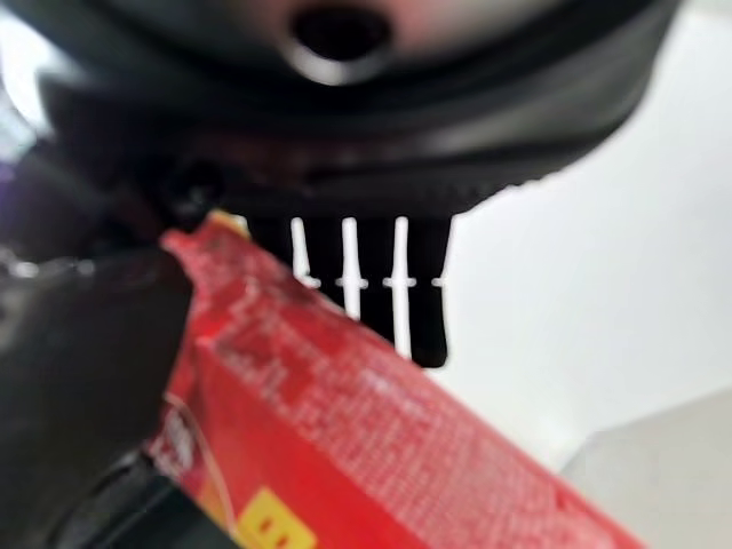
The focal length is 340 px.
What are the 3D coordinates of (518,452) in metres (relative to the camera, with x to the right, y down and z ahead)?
(0.048, 0.052, 0.107)

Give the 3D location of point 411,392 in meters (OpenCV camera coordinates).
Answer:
(0.015, 0.034, 0.110)

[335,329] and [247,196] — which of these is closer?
[247,196]

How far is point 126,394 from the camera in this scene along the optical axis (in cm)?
7.2

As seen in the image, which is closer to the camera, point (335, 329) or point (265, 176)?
point (265, 176)

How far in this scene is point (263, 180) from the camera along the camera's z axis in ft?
0.218

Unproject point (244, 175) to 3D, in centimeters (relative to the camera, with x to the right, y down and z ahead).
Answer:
(-2.3, -2.1, 6.6)

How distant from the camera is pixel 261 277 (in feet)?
0.397

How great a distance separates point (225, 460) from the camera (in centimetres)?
10.5

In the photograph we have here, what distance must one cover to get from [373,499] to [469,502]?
0.027 meters

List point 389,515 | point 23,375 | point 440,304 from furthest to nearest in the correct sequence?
point 440,304 → point 389,515 → point 23,375

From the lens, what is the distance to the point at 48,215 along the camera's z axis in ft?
0.194

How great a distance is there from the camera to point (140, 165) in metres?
0.061

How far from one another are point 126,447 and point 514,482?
4.02 inches

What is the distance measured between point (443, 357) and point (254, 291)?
3.25 inches

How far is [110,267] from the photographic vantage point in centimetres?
6.4

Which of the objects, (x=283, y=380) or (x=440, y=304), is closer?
(x=283, y=380)

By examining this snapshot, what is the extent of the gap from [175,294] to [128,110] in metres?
0.036

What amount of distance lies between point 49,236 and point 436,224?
4.03 inches

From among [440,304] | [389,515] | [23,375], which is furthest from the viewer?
[440,304]

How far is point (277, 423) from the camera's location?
3.82 inches

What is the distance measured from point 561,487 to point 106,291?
0.416ft

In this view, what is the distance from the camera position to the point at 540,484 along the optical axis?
0.102m
